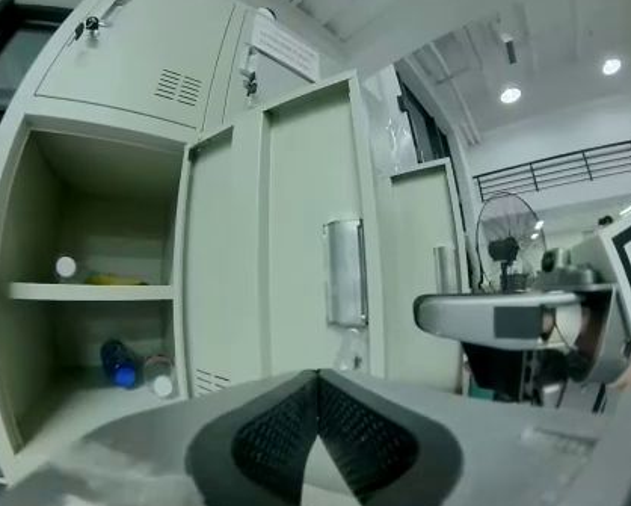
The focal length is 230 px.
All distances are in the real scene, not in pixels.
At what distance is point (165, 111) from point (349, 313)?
14.49 inches

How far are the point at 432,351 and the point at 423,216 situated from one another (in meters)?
0.235

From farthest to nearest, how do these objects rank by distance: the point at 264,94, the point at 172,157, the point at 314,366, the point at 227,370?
1. the point at 264,94
2. the point at 172,157
3. the point at 227,370
4. the point at 314,366

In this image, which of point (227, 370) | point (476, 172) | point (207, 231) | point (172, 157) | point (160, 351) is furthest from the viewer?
point (476, 172)

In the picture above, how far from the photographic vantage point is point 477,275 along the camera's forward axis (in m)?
2.180

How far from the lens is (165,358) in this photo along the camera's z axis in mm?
397

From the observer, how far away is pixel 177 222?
0.273m

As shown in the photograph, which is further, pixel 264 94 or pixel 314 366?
pixel 264 94

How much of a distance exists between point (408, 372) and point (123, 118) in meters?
0.597

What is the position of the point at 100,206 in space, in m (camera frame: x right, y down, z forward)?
(-0.570, -0.125, 0.463)

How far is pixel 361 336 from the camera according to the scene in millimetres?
172

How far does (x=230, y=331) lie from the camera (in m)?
0.225

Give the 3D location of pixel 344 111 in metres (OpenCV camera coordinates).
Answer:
(0.029, -0.139, 0.201)

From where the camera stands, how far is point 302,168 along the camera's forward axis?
21.6 cm

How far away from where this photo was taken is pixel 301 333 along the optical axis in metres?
0.198

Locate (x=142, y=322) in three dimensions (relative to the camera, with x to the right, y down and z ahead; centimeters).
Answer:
(-46.9, 19.0, 51.6)

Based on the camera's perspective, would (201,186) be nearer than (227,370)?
No

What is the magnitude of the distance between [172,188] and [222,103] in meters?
0.222

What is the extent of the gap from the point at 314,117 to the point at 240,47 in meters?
0.357

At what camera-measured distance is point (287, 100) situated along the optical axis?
22.2cm

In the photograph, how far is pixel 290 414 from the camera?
7.9 centimetres

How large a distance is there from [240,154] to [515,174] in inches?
274.52

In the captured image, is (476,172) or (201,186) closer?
(201,186)
